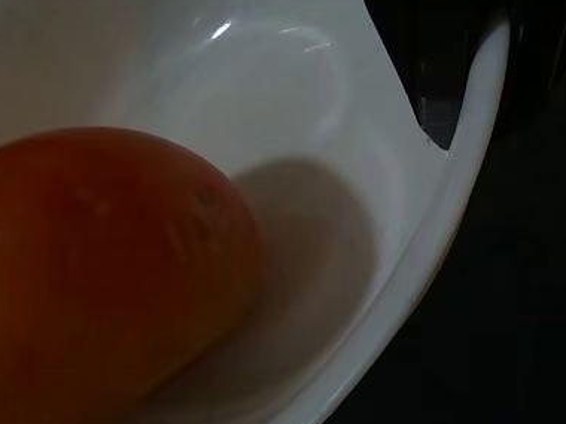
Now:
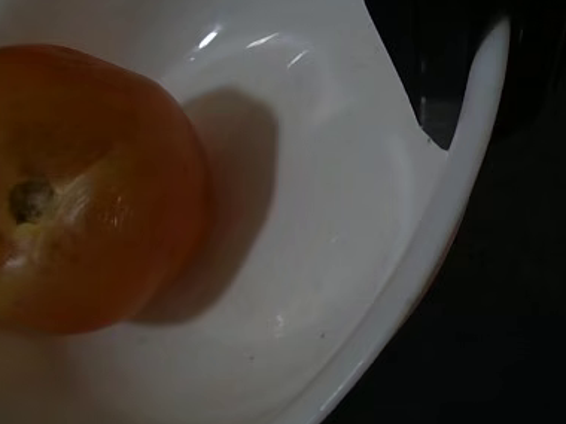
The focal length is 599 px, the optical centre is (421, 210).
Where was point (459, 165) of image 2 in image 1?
moved
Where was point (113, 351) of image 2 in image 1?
out of view
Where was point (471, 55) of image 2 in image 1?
on the gripper
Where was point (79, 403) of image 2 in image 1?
out of view
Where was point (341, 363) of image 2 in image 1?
on the gripper
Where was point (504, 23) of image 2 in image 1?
on the gripper
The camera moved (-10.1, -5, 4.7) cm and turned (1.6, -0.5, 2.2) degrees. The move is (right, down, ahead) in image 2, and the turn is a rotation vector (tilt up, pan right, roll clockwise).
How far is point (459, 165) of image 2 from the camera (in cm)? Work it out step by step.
Match in image 1: it moved, so can't triangulate
Estimated depth ~ 7.4 cm
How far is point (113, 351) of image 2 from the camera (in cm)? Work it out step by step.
Match in image 1: out of view, so can't triangulate
Estimated depth ~ 13.9 cm
